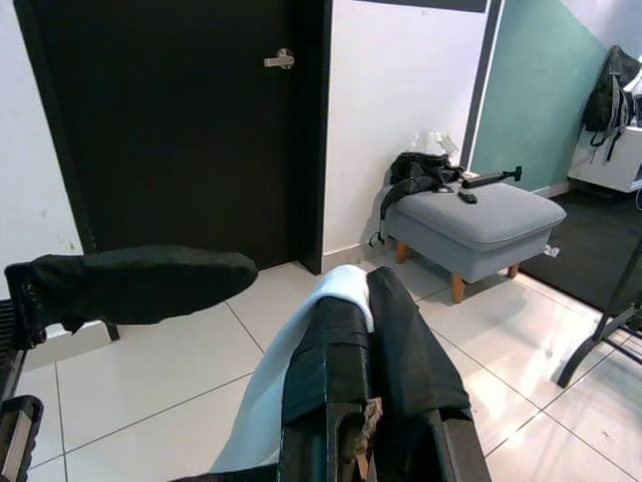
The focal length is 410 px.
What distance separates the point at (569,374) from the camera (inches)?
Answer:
43.8 in
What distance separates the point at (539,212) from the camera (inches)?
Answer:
56.0 in
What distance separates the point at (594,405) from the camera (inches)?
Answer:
43.0 in
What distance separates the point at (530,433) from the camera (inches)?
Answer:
39.6 in
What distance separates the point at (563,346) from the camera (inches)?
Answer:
51.0 in
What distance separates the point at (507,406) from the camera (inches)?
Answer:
42.2 in
